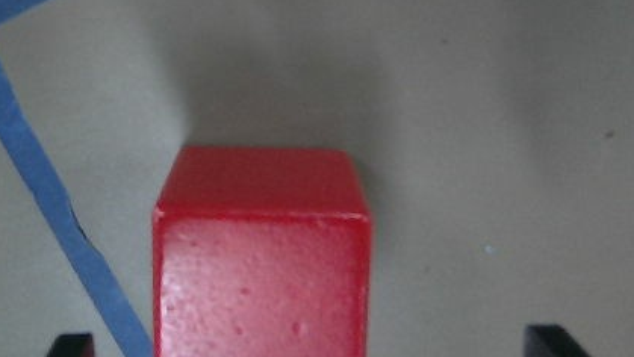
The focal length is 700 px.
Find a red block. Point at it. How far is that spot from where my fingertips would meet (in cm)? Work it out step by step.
Where the fingertips would meet: pixel (304, 344), depth ≈ 16.0 cm
Red block: pixel (261, 230), depth ≈ 15.8 cm
Ahead = object depth − fingertip depth = 15.8 − 16.0 = -0.2 cm
Right of the fingertips ≈ -1.0 cm
Down from the fingertips ≈ -2.6 cm
Straight-line distance = √(ahead² + right² + down²) = √((-0.2)² + (-1.0)² + (-2.6)²) = 2.8 cm
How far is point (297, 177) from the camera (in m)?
0.179
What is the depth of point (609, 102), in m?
0.198
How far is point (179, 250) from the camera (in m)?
0.159
